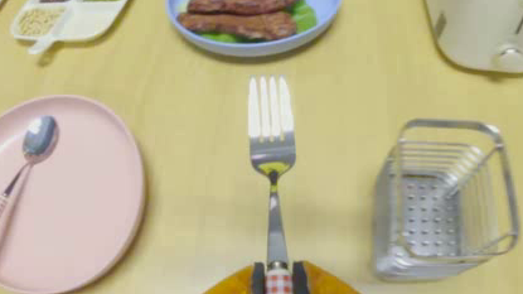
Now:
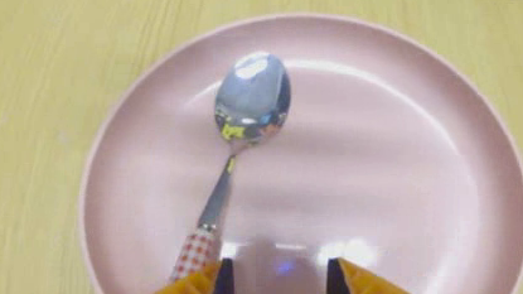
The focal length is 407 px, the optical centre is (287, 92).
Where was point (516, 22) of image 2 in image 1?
[241, 90]
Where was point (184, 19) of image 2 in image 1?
[27, 100]
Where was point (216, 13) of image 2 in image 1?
[42, 96]
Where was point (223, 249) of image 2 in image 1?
[7, 212]
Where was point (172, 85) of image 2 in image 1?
[3, 134]
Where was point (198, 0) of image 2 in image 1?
[36, 89]
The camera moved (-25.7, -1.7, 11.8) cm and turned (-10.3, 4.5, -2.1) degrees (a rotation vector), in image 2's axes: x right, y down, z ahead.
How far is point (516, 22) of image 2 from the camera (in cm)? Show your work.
In image 1: (241, 90)
Lens distortion: too large to triangulate
Depth: about 27.4 cm
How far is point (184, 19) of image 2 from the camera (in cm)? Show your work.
In image 1: (27, 100)
Lens distortion: too large to triangulate
Depth: about 24.2 cm
